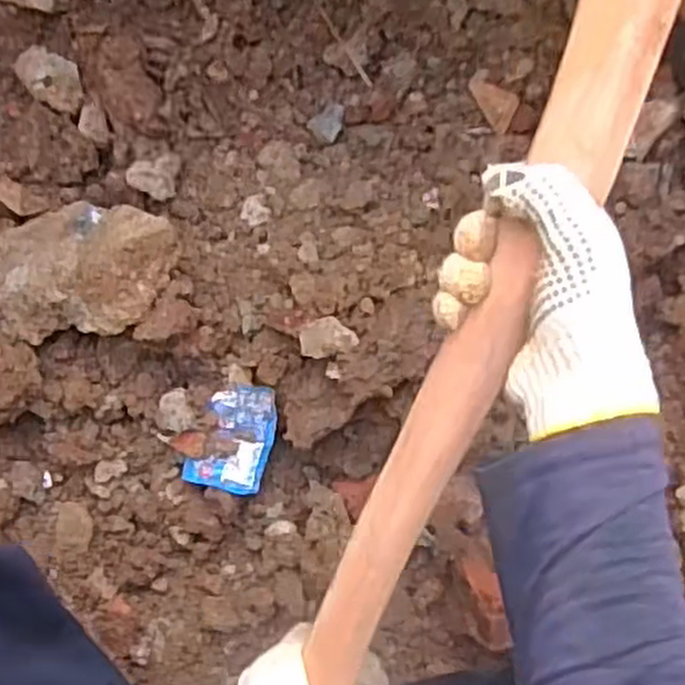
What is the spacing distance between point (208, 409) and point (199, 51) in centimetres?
33.1

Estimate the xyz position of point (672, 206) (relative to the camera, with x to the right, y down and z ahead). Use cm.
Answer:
(28.6, -11.5, 77.5)

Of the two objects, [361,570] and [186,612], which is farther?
[186,612]

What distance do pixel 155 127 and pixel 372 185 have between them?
19.9 cm

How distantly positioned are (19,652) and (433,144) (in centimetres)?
60.1

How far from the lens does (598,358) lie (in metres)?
0.412

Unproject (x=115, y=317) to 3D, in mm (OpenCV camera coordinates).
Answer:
(-191, -20, 661)

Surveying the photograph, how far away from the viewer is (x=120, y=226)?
667mm

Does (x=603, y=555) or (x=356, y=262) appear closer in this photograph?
(x=603, y=555)

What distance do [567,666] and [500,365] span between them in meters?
0.155

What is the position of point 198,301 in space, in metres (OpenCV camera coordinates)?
(-0.130, -0.035, 0.713)

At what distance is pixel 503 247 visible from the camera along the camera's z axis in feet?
1.455

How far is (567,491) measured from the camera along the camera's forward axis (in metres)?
0.415

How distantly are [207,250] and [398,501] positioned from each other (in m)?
0.359

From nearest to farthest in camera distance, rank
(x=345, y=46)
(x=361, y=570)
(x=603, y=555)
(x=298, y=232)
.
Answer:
(x=603, y=555) < (x=361, y=570) < (x=298, y=232) < (x=345, y=46)

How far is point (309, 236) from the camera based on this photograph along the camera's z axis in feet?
2.385

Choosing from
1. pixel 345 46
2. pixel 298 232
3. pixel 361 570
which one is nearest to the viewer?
pixel 361 570

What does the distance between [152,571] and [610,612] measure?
0.446m

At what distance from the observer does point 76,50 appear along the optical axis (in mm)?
787

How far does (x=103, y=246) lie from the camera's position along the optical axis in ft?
2.163

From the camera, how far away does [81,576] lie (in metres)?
0.699

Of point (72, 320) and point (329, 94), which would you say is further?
point (329, 94)

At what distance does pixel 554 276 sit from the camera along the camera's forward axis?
0.411m
